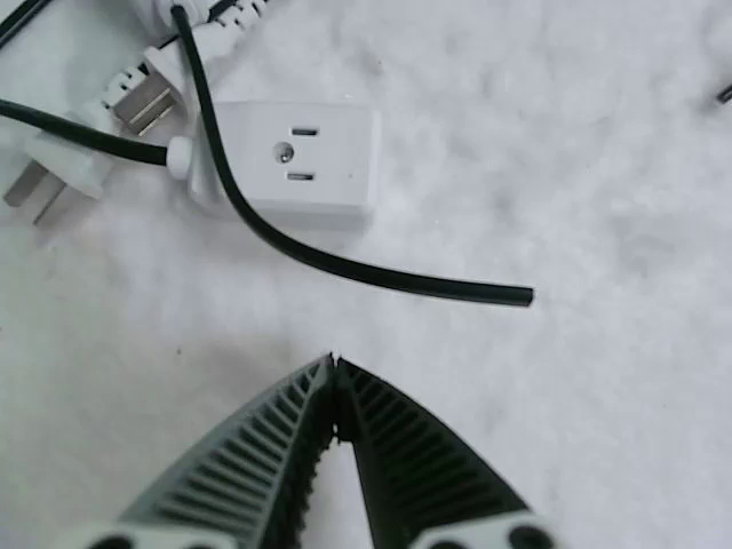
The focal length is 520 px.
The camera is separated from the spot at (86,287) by 181 mm.
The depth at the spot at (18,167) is 187 mm.
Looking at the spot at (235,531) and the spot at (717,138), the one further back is the spot at (717,138).
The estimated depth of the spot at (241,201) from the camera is 160 mm.
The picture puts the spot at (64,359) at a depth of 174 mm.
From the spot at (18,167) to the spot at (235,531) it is 169 mm.
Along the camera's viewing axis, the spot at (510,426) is 163 mm out.
